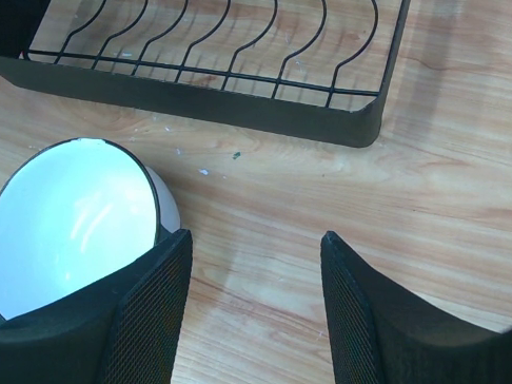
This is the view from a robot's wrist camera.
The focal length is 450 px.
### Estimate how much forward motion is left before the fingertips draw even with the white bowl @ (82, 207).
9.8 cm

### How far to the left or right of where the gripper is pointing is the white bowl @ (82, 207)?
left by 12.0 cm

